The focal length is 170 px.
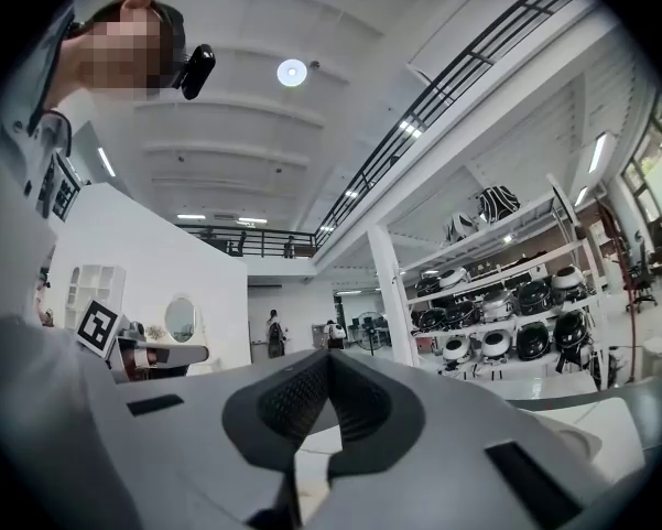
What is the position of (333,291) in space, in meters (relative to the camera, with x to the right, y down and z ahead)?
(0.082, 1.009, 6.277)

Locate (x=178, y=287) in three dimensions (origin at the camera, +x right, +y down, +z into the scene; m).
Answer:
(-2.066, 0.290, 1.796)

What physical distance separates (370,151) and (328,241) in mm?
3837

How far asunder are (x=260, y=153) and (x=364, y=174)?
3.759m

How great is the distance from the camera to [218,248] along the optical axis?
12.678ft

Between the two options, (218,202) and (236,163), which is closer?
(236,163)

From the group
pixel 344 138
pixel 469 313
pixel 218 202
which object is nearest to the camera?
pixel 469 313

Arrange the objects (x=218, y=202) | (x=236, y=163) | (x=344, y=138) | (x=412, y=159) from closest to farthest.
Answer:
(x=412, y=159), (x=344, y=138), (x=236, y=163), (x=218, y=202)

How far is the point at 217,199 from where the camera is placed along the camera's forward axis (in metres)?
5.978

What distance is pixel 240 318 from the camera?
208.5cm

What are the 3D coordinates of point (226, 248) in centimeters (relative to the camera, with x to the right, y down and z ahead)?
(-274.9, -44.2, 396.7)

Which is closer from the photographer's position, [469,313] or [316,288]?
[469,313]

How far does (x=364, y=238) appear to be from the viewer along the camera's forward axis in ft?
9.243

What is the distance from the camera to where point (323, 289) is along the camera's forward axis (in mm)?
5786

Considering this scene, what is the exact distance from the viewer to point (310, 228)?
849.8 centimetres

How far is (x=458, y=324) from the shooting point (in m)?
1.357

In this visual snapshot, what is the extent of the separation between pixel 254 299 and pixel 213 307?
2808 millimetres

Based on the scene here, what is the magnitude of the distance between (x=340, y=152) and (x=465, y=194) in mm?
2923

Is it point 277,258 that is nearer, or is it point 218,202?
point 277,258

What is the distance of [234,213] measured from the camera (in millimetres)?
6918

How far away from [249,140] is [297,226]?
3553 millimetres

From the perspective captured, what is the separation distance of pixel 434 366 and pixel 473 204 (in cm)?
281.2

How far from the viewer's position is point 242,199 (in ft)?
20.684
